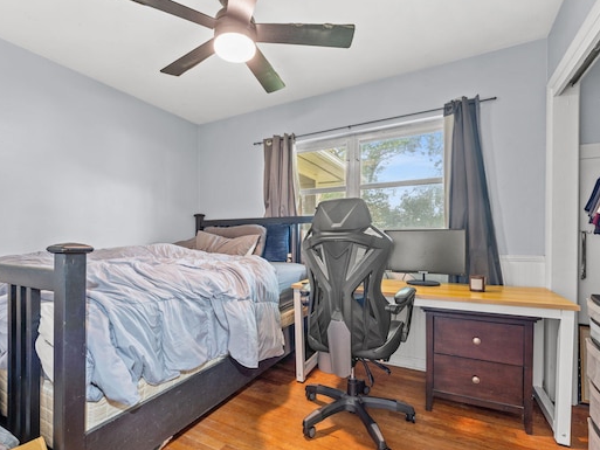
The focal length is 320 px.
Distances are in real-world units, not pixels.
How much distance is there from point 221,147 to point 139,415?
3159 mm

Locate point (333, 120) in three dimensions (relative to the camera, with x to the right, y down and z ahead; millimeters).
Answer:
(329, -1037, 3258)

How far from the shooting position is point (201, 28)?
228 centimetres

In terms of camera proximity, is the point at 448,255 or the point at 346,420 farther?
the point at 448,255

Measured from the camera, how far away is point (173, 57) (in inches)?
104

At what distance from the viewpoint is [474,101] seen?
8.55 feet

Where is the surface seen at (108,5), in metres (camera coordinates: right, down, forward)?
(-1.22, -1.39, 2.01)

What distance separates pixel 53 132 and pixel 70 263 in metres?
2.26

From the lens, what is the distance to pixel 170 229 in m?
3.70

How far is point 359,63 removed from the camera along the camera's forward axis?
276cm

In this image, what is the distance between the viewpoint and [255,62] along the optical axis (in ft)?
6.90

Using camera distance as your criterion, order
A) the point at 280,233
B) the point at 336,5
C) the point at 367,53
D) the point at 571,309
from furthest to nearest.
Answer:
the point at 280,233, the point at 367,53, the point at 336,5, the point at 571,309

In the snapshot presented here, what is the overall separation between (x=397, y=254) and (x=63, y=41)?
2.99 m

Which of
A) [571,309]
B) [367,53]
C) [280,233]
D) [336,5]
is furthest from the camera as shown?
[280,233]

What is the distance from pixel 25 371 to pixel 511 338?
2.31m

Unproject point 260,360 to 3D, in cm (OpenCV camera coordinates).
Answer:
(-26, 87, 202)

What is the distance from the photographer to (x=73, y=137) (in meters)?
2.77

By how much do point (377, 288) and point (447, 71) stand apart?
2.15 metres

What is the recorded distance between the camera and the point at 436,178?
2824mm

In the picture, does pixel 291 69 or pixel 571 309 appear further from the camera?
pixel 291 69

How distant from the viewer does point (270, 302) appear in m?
2.15

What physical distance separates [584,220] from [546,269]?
1.26 ft
